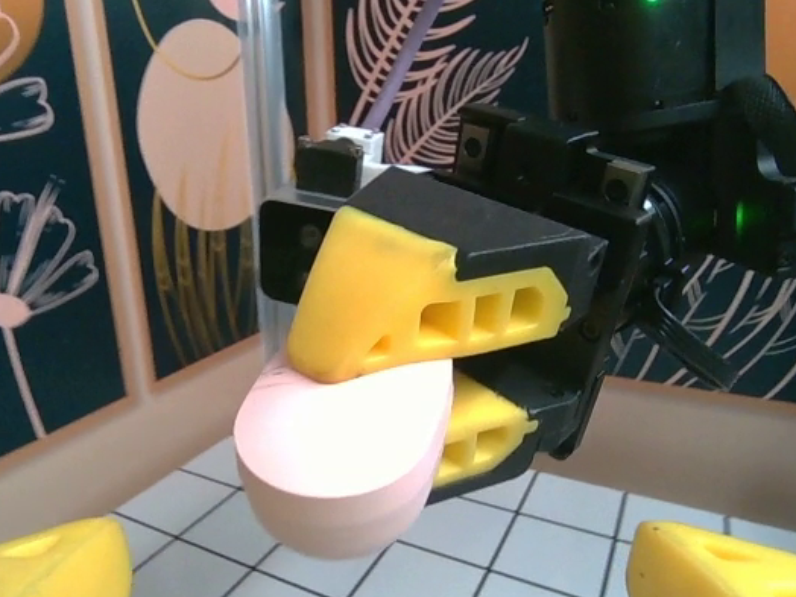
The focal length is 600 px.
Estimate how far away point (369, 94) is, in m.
0.757
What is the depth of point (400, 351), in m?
0.126
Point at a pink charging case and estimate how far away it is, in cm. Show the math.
Location: (336, 458)
Edges: (339, 558), (344, 384)
Size in the image = √((344 - 339)² + (558 - 384)²) = 174 px
Real size ≈ 3.4 cm
Depth = focal length · real size / size in the image = 600 · 3.4 / 174 = 11.7 cm
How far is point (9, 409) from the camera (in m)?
0.562
